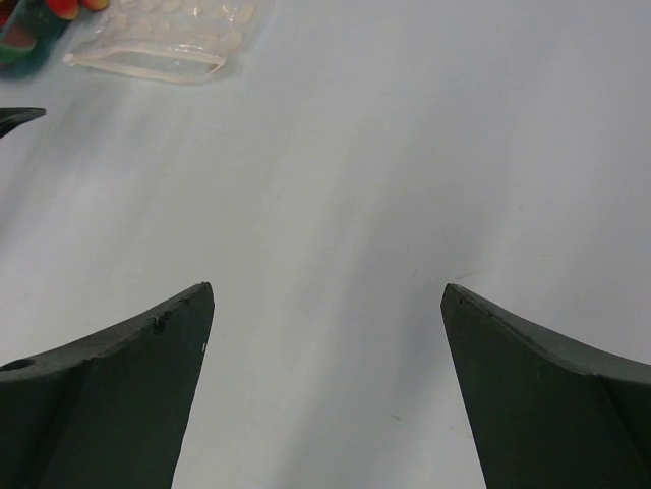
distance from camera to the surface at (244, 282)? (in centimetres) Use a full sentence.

Along the camera's viewing axis, the surface at (244, 282) is 41.8 centimetres out.

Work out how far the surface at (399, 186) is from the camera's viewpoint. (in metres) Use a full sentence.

Seen from the camera, the surface at (399, 186) lies at a depth of 0.396 metres.

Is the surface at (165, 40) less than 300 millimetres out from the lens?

Nope

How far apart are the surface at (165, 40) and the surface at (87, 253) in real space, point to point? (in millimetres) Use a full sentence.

Between the surface at (165, 40) and the surface at (87, 253), the distance is 308 millimetres.

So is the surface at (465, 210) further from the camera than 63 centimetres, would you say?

Nope

